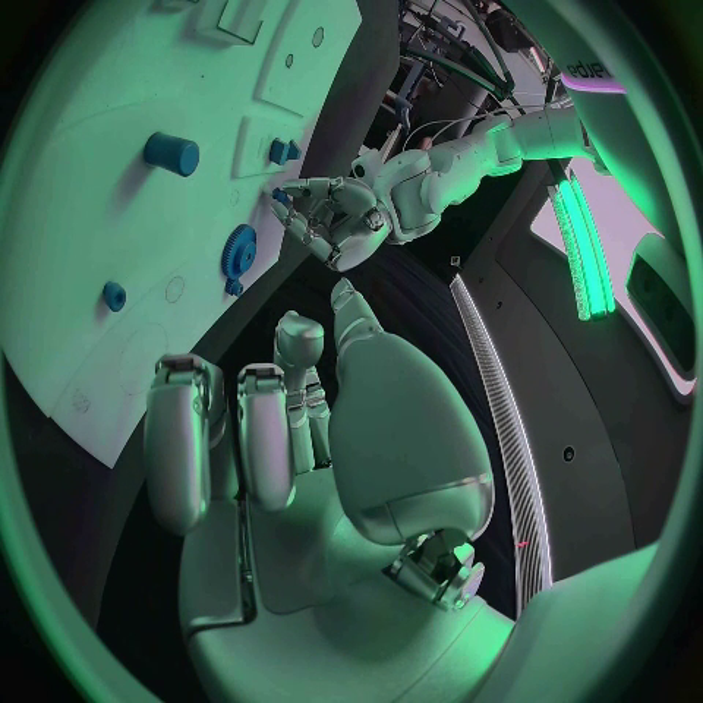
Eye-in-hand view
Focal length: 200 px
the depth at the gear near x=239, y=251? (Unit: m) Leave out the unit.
0.224
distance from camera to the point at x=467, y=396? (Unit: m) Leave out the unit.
1.442
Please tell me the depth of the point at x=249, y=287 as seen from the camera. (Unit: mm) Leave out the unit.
339
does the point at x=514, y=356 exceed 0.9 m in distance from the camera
Yes.
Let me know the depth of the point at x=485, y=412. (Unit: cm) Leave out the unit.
150.5
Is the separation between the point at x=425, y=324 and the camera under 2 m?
Yes.
